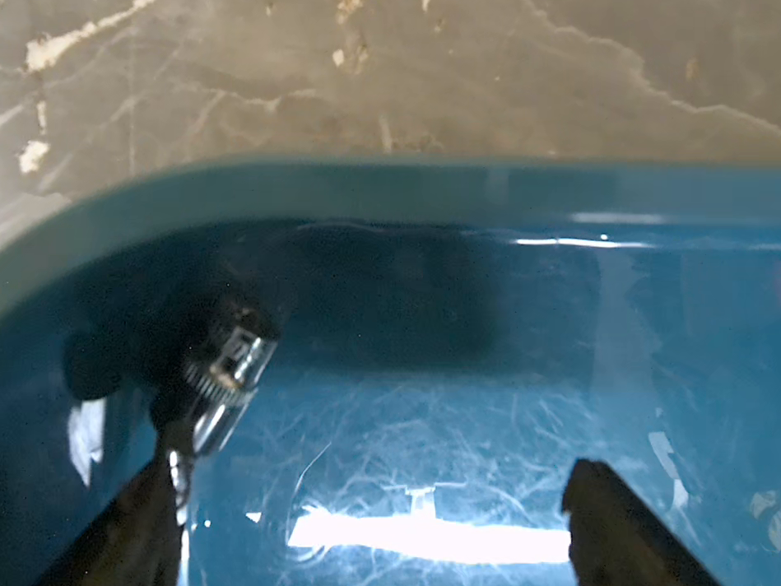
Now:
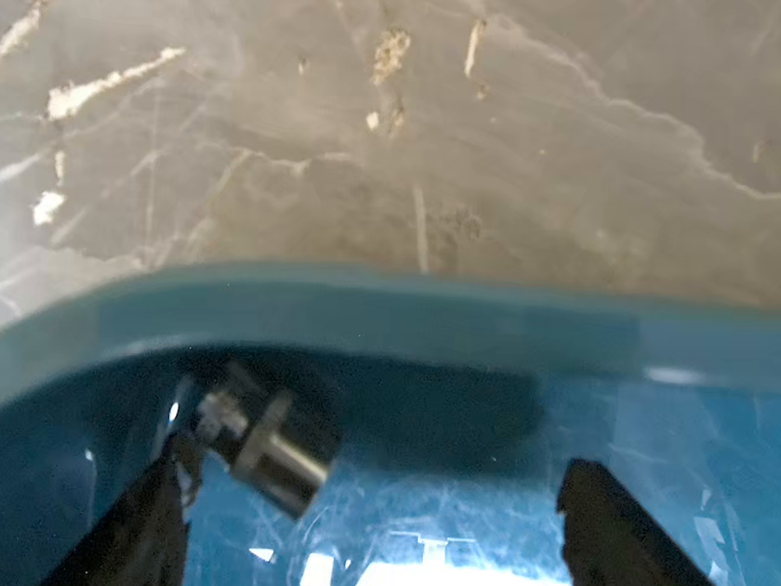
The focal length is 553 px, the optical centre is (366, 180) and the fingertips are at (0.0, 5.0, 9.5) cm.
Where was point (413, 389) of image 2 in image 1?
[387, 302]
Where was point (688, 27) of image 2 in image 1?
out of view
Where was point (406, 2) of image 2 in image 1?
out of view
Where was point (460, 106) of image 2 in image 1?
[419, 40]
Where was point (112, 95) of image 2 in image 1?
[88, 45]
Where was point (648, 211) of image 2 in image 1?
[594, 129]
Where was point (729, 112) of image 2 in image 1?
[664, 33]
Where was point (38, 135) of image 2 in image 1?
[19, 87]
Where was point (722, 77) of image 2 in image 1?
[658, 1]
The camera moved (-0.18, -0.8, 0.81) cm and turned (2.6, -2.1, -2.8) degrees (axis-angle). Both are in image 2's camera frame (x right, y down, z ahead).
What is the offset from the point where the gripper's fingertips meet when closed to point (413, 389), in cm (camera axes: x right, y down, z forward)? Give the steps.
Same point in image 1: (387, 302)
Lens distortion: small
Corrected for the turn = (387, 302) rotated by (-2.6, 2.1, 2.8) degrees = (401, 330)
Disparity in y = 330 − 389 = -59 px
Pixels from centre = 330 − 180 = 150 px
Depth = (focal length × move down − pixels from centre × move ahead) / disparity = (553 × (-0.8) − 150 × 0.81) / (-59) = (-442.4 − 121.5) / (-59) = -563.9 / (-59) = 9.6 cm
Right of the camera ≈ 0.8 cm
Down from the camera ≈ 3.4 cm
From the fingertips = (right, down, depth) − fingertips = (0.8, 3.4, 9.6) − (0.0, 5.0, 9.5) = (0.8, -1.6, 0.1) cm
Between the fingers? maybe
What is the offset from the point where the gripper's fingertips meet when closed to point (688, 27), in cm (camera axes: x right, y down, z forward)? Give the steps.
Same point in image 1: out of view, so can't triangulate
Depth ≈ 10.4 cm
Right of the camera ≈ 6.1 cm
Down from the camera ≈ -2.7 cm
From the fingertips = (right, down, depth) − fingertips = (6.1, -2.7, 10.4) − (0.0, 5.0, 9.5) = (6.1, -7.7, 0.9) cm
Between the fingers? no
